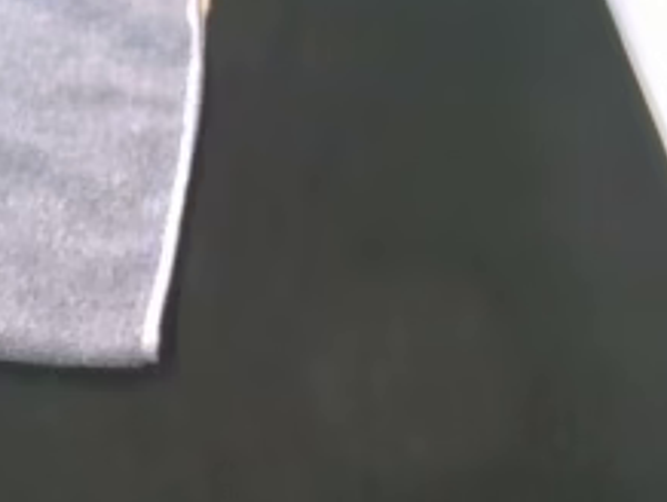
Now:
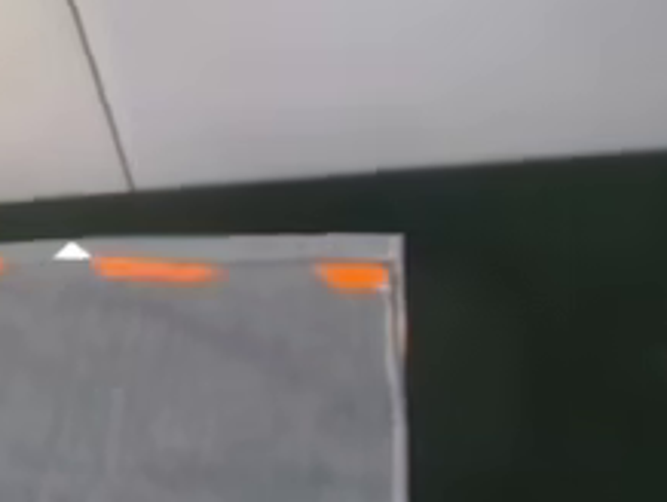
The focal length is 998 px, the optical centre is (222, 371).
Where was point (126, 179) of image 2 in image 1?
out of view
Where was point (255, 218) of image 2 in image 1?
out of view
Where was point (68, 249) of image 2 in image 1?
out of view
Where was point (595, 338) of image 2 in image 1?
[400, 18]
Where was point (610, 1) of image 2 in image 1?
out of view
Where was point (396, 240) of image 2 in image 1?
out of view
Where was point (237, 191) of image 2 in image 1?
out of view
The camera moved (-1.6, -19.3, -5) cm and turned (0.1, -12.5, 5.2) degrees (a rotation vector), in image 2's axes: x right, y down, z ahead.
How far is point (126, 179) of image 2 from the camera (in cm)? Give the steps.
Match in image 1: out of view, so can't triangulate
Estimated depth ≈ 72.5 cm
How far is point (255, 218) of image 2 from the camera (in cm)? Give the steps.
Match in image 1: out of view, so can't triangulate
Estimated depth ≈ 68.9 cm
